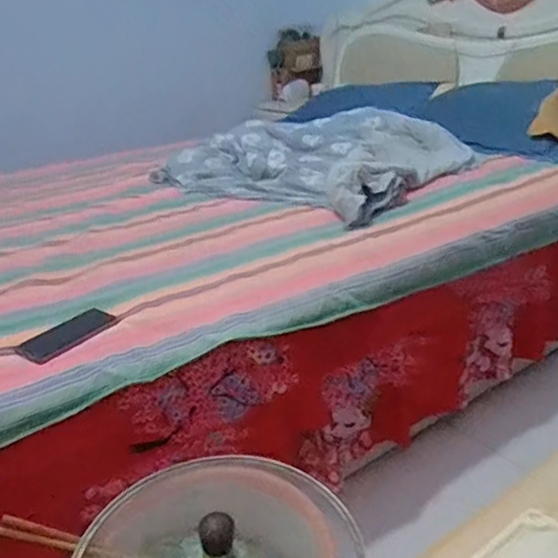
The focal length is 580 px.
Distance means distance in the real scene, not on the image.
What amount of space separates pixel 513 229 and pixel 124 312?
908mm

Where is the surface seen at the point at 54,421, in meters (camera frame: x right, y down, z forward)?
(-0.332, 0.210, 0.860)

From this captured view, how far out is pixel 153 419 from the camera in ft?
3.116

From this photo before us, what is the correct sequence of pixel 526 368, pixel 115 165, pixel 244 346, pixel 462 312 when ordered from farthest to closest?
pixel 115 165
pixel 526 368
pixel 462 312
pixel 244 346

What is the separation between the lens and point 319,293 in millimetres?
1100

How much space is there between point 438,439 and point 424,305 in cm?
36.6

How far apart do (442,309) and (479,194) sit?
43.1 centimetres

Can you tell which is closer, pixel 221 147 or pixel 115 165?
pixel 221 147

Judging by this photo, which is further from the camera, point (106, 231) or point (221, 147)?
point (221, 147)

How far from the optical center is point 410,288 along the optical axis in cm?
122.8

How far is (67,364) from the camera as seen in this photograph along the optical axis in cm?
95.8

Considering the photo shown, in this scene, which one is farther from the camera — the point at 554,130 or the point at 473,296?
the point at 554,130

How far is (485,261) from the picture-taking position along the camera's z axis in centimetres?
134.4

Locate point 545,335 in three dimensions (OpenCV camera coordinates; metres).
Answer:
(0.688, 0.145, 1.506)

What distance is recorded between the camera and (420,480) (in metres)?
1.361

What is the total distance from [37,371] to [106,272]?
0.341m

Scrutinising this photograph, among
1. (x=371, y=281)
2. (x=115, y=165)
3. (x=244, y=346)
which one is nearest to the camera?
(x=244, y=346)

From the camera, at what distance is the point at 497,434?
1405mm

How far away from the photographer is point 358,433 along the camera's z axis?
1239 millimetres

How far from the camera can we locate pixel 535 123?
1894 mm

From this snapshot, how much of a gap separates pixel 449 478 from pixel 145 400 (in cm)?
79.5

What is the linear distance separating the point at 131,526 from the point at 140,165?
1999 mm

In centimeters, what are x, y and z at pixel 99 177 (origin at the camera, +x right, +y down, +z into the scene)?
(-68.7, -39.0, 222.9)
